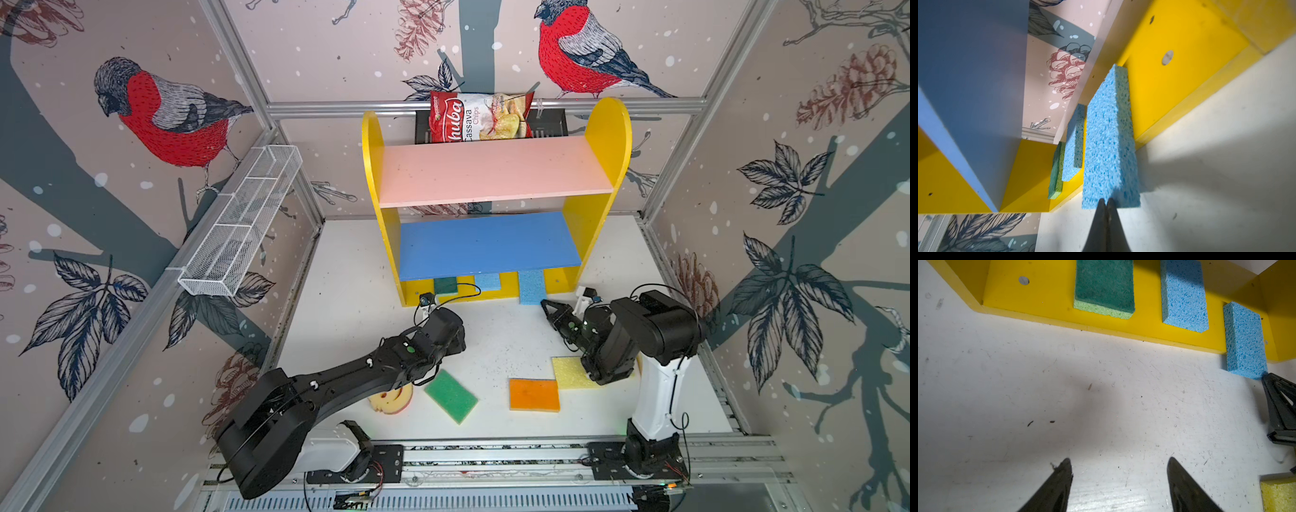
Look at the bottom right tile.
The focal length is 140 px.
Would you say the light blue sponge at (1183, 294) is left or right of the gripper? To reach the light blue sponge at (1183, 294), the hand has to go right.
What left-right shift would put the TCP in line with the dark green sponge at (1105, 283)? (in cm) Relative to the jaws, the side-to-side position of the dark green sponge at (1105, 283) is 1.3 cm left.
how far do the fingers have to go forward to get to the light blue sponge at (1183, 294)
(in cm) The forward offset of the light blue sponge at (1183, 294) from the gripper's fingertips along the tool axis is 18.1 cm.
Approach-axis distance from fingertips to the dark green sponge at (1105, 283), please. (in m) Along the gripper's pointing direction, the dark green sponge at (1105, 283) lies ahead of the fingertips by 0.132 m.
